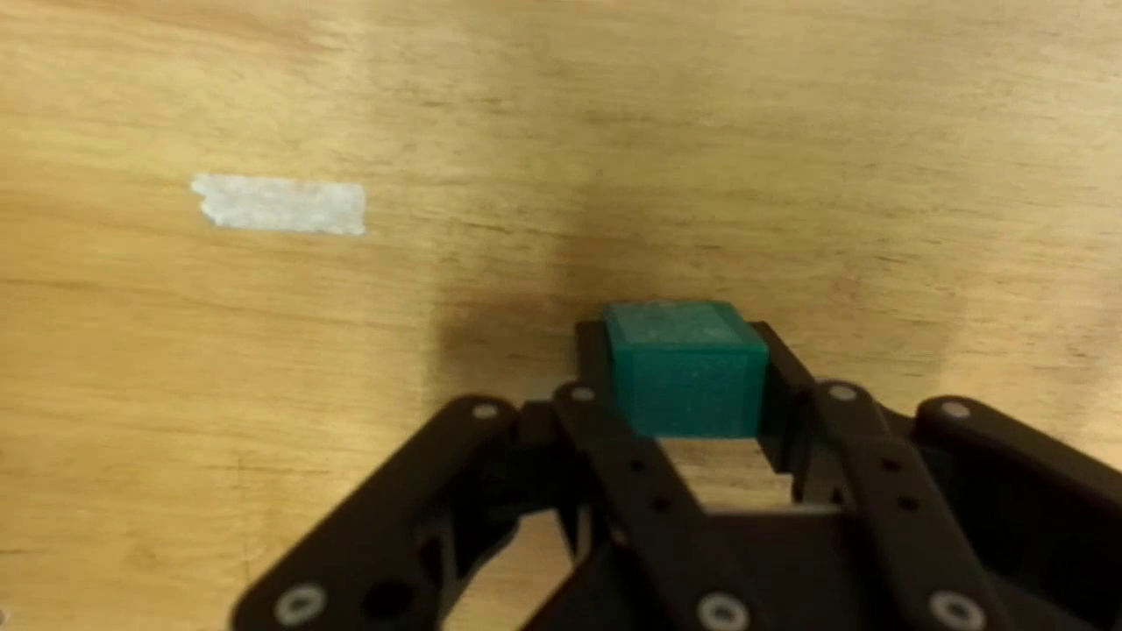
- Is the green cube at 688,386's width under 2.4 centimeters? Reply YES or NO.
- NO
